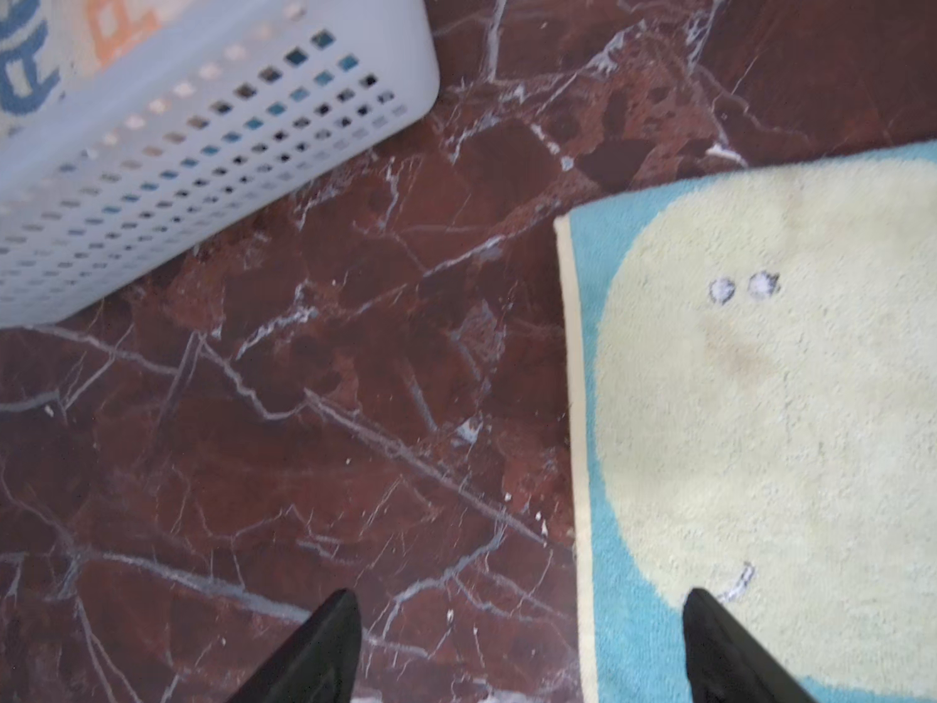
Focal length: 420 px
If this photo were printed and then turned round through a half circle, which side would the cloth at x=847, y=333 be on, right or left? Return JSON. Answer: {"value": "left"}
If the camera pans left, will the cloth at x=847, y=333 drift toward the middle of the frame? Return JSON. Answer: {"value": "no"}
Drag the white basket at x=266, y=87 horizontally toward the nearest side edge of the frame. Which of its sides is at the front, right or left? Return JSON. Answer: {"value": "left"}
